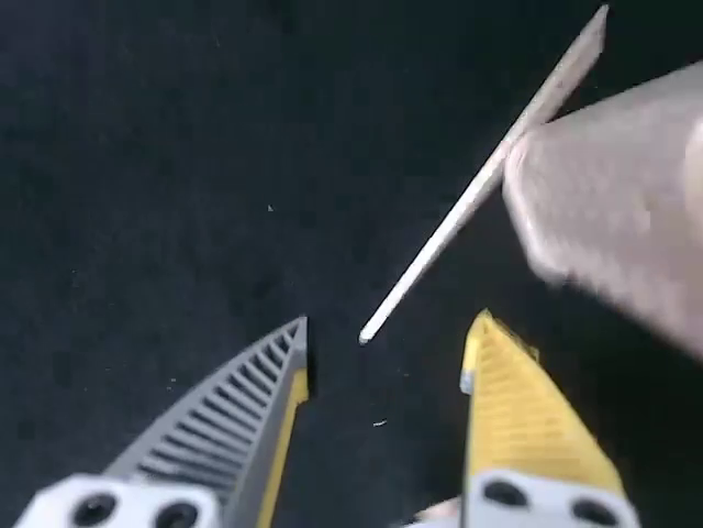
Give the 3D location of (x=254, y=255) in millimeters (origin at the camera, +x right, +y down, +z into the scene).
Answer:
(-46, -1, 267)

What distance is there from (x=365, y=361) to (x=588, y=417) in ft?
0.388

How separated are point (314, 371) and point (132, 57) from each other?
0.194m

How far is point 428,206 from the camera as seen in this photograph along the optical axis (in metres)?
0.254

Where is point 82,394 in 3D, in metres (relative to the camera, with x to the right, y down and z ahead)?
(-0.148, 0.079, 0.290)

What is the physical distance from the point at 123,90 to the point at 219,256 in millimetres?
103

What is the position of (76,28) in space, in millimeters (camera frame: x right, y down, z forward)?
(-142, -124, 270)

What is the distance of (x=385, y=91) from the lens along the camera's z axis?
0.252m

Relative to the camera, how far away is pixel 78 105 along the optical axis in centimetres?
27.4

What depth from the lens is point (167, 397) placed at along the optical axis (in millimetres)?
283

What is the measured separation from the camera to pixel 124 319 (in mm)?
280

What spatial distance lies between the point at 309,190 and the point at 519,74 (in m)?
0.118

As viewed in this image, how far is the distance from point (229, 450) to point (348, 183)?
18.5 centimetres

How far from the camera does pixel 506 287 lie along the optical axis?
25.4 cm

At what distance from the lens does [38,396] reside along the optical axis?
0.298 meters

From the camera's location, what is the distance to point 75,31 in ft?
0.887

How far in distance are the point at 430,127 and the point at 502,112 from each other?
3.5cm

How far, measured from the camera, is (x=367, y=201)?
0.257 meters
